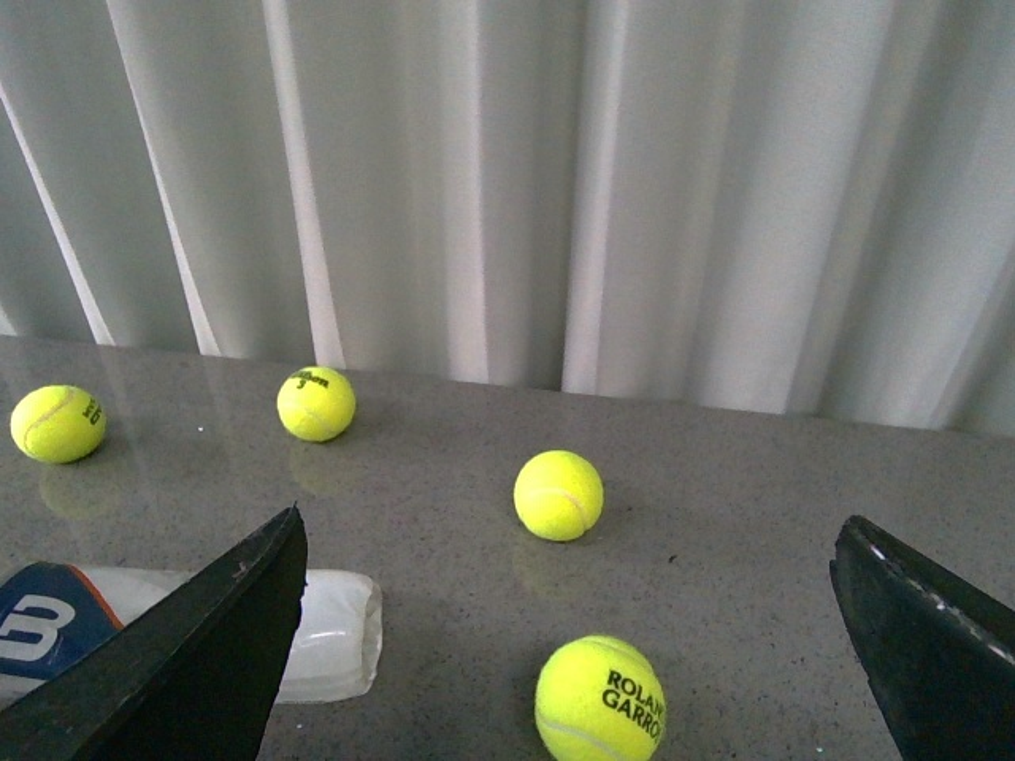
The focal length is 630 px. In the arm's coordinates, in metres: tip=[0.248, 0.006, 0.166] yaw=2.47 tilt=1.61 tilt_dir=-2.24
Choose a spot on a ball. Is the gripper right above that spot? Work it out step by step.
Ball: at (600, 704)
Where the gripper would land: below the picture
Error right in the picture ≈ 0.033 m
Error up in the picture ≈ 0.126 m
Picture right, in the arm's axes = (cos(yaw), sin(yaw)) = (cos(2.47), sin(2.47)) = (-0.783, 0.622)
Picture up, in the arm's axes = (-sin(yaw), cos(yaw)) = (-0.622, -0.783)
Move = error right · picture right + error up · picture up = 0.033 · (-0.783, 0.622) + 0.126 · (-0.622, -0.783) = (-0.104, -0.078) m
New position = tip + move = (0.248, 0.006) + (-0.104, -0.078) = (0.144, -0.072) m
Distance to move = √((-0.104)² + (-0.078)²) = 0.130 m
Lined up (within 0.02 m)? 0.130 ≥ 0.02, so no
